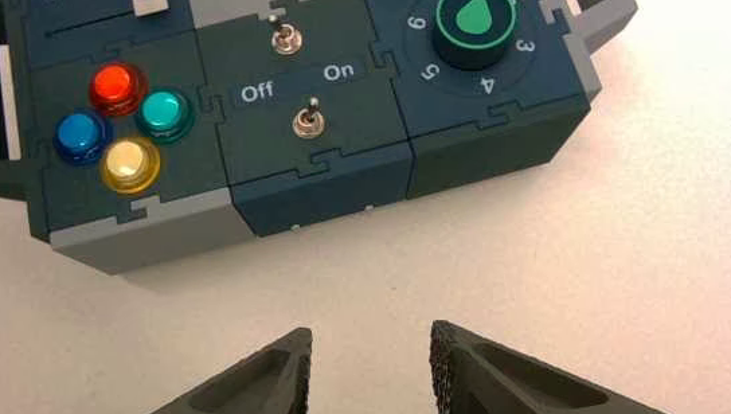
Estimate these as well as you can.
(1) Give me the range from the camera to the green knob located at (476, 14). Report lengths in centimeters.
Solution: 31.1 cm
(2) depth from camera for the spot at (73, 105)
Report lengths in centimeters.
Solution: 31.8 cm
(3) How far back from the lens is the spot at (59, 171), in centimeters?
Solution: 30.7 cm
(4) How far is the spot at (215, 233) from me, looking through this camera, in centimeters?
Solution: 33.7 cm
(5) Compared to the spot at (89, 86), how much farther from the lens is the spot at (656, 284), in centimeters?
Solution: 5.3 cm
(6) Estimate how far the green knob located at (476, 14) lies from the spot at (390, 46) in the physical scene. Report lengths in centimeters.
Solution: 4.9 cm
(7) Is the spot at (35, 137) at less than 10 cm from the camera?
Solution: no
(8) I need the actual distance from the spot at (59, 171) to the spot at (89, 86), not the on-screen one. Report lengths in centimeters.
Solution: 5.2 cm
